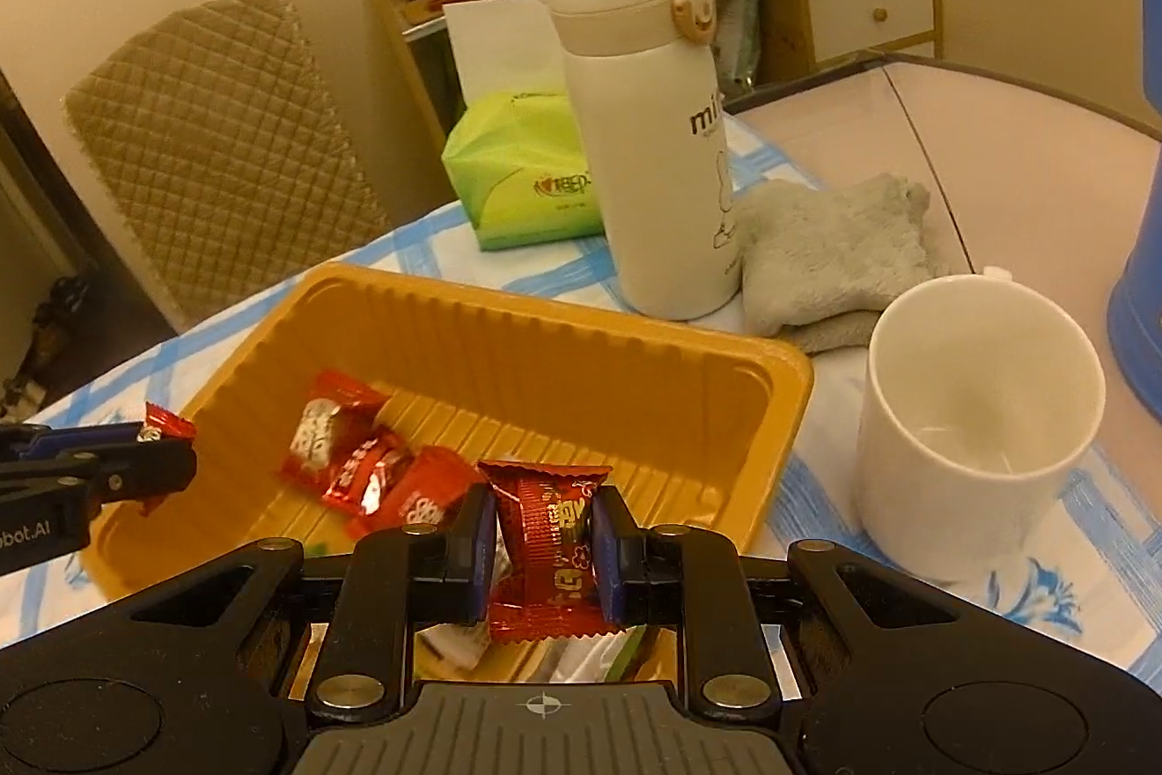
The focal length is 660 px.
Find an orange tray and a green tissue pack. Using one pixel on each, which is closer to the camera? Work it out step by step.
Orange tray: pixel (693, 416), depth ≈ 25.0 cm
Green tissue pack: pixel (517, 169), depth ≈ 38.1 cm
Comparison: 25.0 < 38.1
Answer: orange tray
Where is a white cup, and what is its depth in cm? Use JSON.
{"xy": [986, 387], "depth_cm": 20.5}
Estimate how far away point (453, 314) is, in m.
0.299
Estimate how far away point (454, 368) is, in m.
0.321
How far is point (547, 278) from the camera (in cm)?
39.5
